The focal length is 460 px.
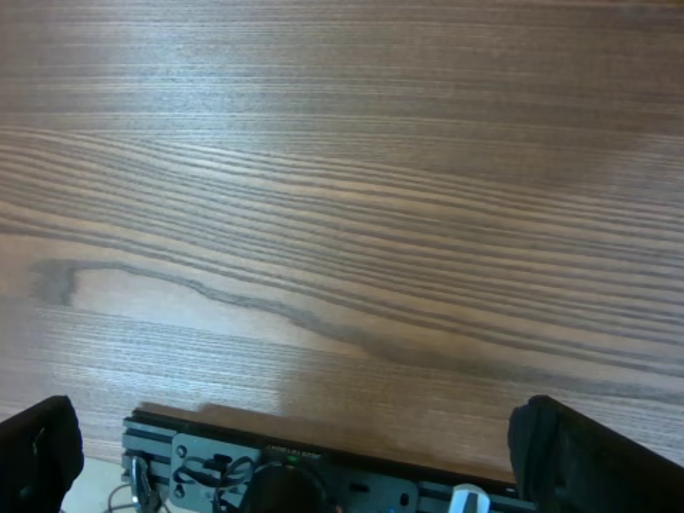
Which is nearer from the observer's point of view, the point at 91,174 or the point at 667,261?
the point at 667,261

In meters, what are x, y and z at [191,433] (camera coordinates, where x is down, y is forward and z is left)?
(0.147, 0.372, 0.125)

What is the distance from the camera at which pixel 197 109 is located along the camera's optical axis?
13.98 inches

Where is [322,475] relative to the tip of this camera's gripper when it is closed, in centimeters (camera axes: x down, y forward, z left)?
(13.2, 25.4, 0.6)

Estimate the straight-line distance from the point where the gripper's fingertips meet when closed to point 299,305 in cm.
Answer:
27.4

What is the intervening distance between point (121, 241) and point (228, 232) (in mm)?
96

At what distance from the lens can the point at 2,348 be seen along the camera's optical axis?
0.404 metres

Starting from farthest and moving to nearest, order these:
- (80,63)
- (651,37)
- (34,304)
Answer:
(34,304), (80,63), (651,37)

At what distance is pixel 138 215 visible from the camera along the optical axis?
0.372 meters

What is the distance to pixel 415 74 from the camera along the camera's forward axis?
1.105 ft

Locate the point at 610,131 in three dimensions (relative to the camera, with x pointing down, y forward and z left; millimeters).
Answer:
(-85, 330, -182)

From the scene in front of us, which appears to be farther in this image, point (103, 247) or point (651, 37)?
point (103, 247)

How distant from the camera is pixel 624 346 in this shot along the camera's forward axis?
0.348m

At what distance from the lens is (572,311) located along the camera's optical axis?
348 millimetres

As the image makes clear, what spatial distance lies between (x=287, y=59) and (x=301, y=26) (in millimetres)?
25

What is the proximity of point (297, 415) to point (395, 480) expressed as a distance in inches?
3.58

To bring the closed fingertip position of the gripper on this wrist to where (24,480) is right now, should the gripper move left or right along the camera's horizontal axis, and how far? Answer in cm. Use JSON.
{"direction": "left", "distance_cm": 4.6}

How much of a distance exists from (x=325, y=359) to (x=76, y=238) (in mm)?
237

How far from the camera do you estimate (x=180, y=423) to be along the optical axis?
384 millimetres

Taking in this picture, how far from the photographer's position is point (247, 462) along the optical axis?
36.8cm

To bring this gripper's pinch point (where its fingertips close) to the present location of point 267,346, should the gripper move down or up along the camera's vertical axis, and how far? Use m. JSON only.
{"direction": "down", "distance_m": 0.040}

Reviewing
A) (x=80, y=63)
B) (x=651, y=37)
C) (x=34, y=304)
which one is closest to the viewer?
(x=651, y=37)

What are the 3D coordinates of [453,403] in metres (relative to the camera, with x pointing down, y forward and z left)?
(0.114, 0.366, -0.086)

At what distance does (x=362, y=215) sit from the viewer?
0.354 metres

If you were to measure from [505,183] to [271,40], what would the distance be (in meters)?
0.201

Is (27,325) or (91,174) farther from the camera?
(27,325)

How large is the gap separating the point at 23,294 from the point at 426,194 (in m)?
0.362
